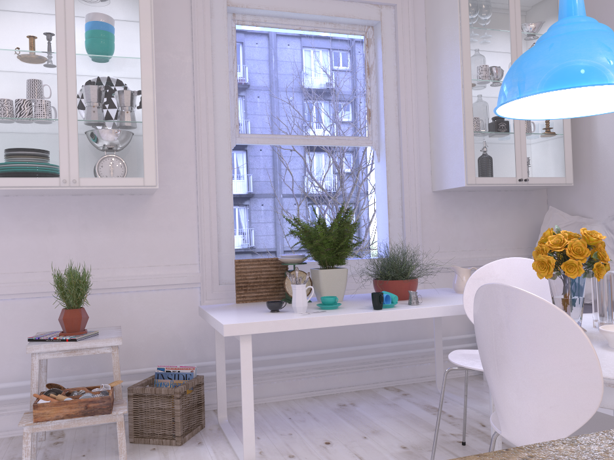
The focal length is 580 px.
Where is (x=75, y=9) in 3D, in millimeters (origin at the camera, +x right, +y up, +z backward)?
(-1120, 1067, -2814)

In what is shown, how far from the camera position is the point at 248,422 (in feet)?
8.07

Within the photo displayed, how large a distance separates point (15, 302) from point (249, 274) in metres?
1.23

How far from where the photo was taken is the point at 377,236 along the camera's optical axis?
3.96 metres

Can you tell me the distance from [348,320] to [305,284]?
0.85 feet

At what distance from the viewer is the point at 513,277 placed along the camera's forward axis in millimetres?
2547

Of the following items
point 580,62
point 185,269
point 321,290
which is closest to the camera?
point 580,62

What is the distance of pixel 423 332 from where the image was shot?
3826 millimetres

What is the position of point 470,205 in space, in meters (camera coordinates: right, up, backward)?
(1.12, 0.17, -3.96)

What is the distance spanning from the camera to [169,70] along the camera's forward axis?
3339mm

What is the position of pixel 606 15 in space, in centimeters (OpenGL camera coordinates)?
(188, 135, -361)

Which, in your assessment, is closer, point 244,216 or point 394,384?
point 394,384

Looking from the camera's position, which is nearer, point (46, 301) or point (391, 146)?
point (46, 301)

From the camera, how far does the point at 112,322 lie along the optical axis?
322 centimetres

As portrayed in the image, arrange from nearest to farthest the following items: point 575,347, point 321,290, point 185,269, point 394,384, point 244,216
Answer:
point 575,347, point 321,290, point 185,269, point 394,384, point 244,216

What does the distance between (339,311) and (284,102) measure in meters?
1.62

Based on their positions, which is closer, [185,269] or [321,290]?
[321,290]

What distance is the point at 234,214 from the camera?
683 centimetres

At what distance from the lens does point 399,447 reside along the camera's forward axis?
262cm

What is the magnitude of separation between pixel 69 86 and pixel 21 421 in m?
1.53

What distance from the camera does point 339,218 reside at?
9.86 feet

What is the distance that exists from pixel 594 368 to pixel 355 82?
9.71 feet

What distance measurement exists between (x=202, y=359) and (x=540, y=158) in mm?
2427
